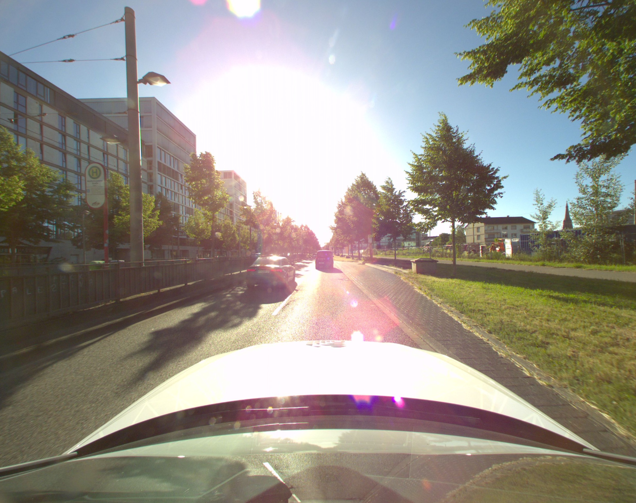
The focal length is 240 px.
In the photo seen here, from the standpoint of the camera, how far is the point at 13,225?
2204cm

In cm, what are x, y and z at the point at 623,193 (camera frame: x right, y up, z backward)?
(1982, 365, -1569)

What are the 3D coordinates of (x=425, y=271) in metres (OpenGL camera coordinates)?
(5.88, -1.17, -13.60)

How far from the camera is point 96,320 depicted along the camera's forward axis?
4964 millimetres

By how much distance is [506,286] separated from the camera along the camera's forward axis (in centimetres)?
872

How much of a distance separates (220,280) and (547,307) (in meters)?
11.5

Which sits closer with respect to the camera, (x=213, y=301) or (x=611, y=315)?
(x=611, y=315)

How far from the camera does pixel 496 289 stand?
7.90m

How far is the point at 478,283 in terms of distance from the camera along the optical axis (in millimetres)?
8977

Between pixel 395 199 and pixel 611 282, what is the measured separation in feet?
46.1

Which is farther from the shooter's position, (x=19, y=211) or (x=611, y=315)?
(x=19, y=211)

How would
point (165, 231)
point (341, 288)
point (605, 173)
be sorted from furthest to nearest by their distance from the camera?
point (165, 231)
point (605, 173)
point (341, 288)

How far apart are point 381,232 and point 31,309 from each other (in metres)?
20.6

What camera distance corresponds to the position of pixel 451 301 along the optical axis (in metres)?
6.24

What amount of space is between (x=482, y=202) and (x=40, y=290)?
13270 millimetres

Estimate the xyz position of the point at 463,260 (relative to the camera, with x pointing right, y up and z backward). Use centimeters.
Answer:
(1585, -112, -2666)

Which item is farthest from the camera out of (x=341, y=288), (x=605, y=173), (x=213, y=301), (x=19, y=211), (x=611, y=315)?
(x=19, y=211)

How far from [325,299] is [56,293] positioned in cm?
611

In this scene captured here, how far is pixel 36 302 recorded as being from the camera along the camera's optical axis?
4203 millimetres

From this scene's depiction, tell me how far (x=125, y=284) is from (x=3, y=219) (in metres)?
26.5

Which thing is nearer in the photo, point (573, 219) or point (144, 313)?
point (144, 313)

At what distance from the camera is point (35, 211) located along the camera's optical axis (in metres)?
22.4

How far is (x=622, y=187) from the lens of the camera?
1576 cm
